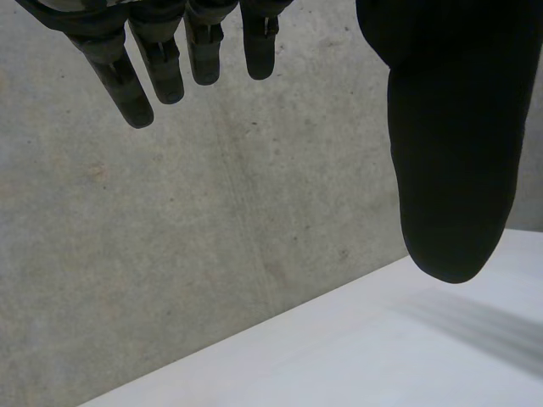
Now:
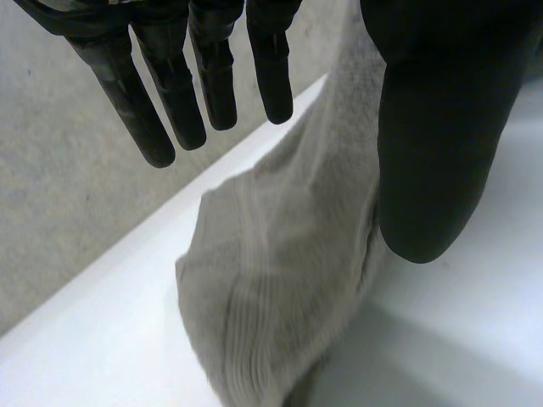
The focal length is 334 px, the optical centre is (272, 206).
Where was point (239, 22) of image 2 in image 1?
[348, 196]
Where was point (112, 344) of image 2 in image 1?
out of view
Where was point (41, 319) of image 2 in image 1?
out of view
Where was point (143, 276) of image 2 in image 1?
out of view
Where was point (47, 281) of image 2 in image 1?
[102, 379]
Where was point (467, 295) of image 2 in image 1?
out of view
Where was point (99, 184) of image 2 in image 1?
[183, 304]
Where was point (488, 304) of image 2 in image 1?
out of view
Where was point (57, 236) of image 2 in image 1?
[129, 340]
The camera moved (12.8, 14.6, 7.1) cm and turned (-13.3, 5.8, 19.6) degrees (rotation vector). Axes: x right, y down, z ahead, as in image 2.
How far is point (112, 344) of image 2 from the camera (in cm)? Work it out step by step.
Match in image 1: out of view, so can't triangulate
Estimated depth ≈ 39.2 cm
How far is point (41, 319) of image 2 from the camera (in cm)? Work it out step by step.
Match in image 1: out of view, so can't triangulate
Estimated depth ≈ 55.2 cm
